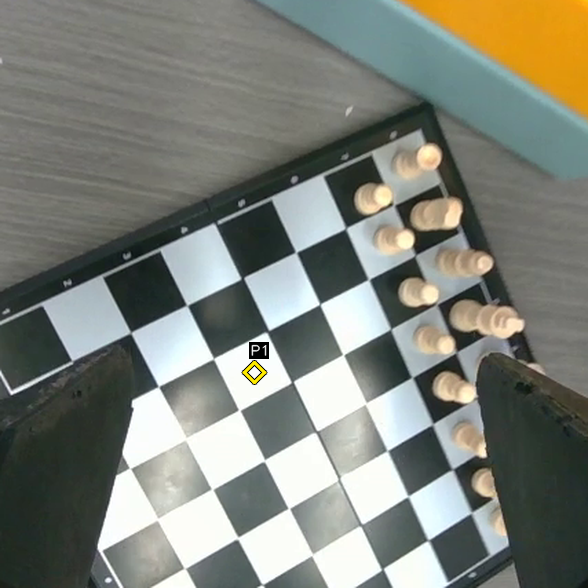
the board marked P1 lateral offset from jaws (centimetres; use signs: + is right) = -3.0
